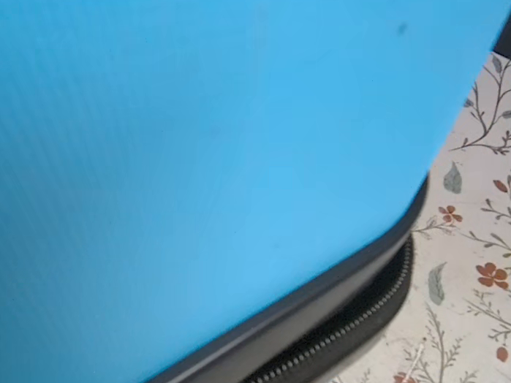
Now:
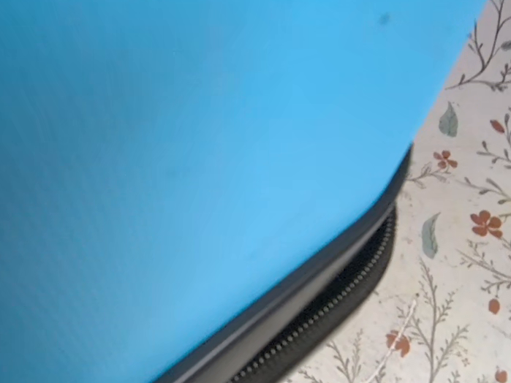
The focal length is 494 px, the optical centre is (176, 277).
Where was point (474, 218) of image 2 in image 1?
[480, 270]
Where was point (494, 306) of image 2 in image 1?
[502, 354]
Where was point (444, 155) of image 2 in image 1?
[448, 210]
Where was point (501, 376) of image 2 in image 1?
out of view
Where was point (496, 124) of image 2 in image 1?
[499, 184]
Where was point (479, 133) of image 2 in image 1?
[482, 191]
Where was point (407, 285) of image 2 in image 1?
[414, 329]
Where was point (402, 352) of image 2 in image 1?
out of view
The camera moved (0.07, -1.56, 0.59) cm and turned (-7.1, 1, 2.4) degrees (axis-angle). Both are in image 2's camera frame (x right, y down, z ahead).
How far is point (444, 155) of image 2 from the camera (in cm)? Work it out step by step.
In image 1: (448, 210)
Lens distortion: small, but non-square pixels can throw off triangulation
Estimated depth ≈ 30.3 cm
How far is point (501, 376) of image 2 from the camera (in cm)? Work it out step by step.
In image 1: out of view, so can't triangulate
Estimated depth ≈ 23.4 cm
